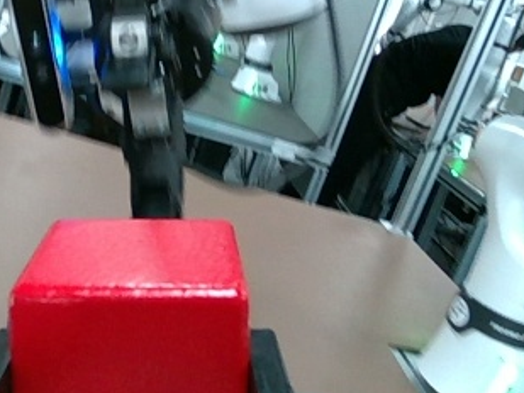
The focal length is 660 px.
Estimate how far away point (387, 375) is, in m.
0.935
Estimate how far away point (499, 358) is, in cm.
90.9
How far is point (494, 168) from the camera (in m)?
0.884
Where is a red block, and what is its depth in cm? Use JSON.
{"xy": [129, 310], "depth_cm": 13.4}
